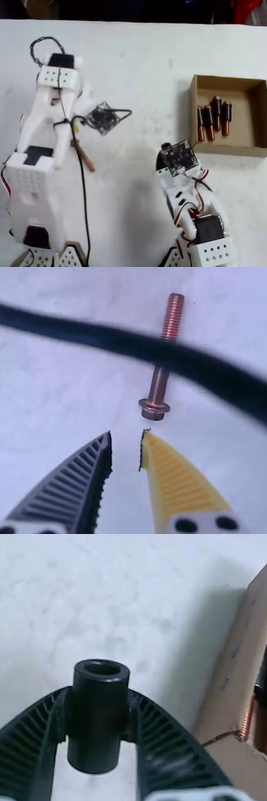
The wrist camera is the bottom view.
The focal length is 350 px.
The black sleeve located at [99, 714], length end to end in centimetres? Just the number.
4.2
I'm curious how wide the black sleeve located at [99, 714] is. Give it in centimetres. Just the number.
2.0
